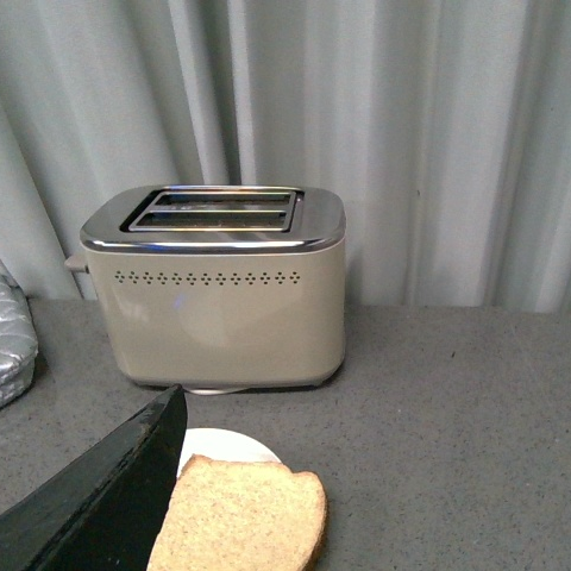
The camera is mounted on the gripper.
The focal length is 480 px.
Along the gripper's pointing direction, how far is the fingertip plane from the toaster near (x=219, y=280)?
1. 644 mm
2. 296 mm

2

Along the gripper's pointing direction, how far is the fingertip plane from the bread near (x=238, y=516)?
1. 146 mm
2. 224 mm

1

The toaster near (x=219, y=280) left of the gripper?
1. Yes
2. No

1

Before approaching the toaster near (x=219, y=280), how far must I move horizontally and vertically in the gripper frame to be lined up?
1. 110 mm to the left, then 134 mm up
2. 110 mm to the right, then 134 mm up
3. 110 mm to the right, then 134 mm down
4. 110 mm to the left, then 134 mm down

4

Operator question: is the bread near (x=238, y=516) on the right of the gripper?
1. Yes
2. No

2

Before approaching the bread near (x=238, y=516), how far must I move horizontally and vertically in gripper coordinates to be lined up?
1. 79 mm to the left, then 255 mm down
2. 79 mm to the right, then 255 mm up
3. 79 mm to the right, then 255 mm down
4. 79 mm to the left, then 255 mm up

1

